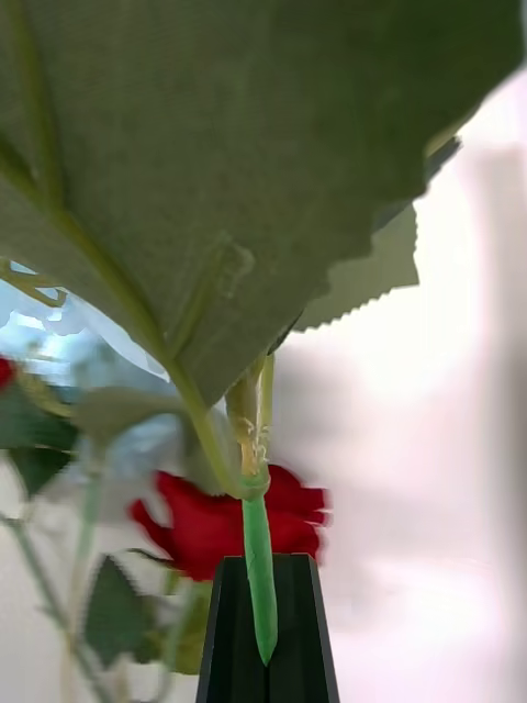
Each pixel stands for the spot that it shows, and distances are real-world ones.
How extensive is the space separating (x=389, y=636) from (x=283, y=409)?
12.5 centimetres

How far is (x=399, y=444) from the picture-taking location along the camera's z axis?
0.731 feet

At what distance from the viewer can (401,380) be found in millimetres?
227

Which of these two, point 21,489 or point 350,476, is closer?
point 350,476

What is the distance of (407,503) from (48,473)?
0.212 meters

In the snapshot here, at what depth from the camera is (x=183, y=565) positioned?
0.190 m

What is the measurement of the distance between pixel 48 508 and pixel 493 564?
0.283 metres

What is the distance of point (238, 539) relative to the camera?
0.188 metres

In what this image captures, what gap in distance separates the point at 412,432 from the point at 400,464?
0.057 ft

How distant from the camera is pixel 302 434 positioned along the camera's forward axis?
9.61 inches

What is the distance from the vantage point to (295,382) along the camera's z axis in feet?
0.821

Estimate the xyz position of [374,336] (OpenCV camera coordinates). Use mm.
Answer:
(64, -9, 236)

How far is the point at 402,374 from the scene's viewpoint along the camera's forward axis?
0.227 metres

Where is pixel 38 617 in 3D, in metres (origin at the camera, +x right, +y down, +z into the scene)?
(-0.152, 0.185, 0.297)

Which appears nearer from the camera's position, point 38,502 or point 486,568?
point 486,568

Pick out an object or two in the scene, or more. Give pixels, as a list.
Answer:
- green stem [259,572]

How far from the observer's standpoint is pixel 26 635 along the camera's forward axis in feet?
0.981

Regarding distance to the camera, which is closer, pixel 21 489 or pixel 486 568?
pixel 486 568
